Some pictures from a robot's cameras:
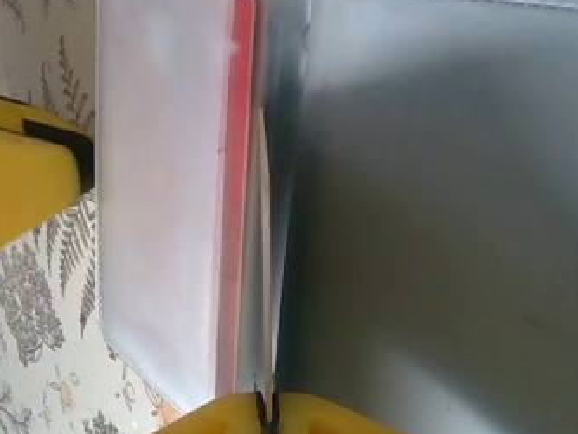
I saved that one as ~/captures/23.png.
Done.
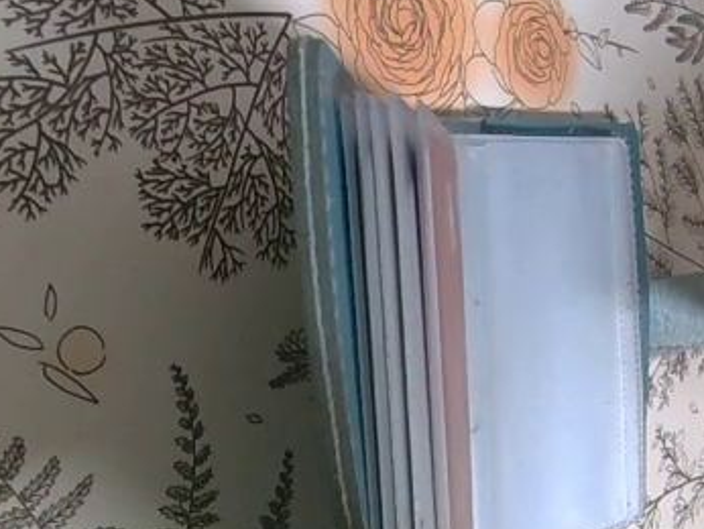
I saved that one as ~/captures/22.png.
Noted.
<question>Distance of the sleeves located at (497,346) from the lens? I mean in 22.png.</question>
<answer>About 6.5 inches.</answer>
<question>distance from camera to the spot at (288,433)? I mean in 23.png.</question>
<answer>About 3.1 inches.</answer>
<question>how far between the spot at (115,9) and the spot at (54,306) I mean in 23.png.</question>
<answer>About 5.5 inches.</answer>
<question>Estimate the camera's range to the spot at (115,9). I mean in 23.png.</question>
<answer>About 5.8 inches.</answer>
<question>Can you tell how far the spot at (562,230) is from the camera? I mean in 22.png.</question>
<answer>About 7.2 inches.</answer>
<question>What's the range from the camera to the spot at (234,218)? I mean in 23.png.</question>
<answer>About 5.1 inches.</answer>
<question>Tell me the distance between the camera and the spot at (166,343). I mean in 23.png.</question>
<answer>About 6.0 inches.</answer>
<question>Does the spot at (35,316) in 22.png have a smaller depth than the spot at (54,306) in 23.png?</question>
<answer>Yep.</answer>
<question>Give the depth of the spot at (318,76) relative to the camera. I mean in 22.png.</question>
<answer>About 3.3 inches.</answer>
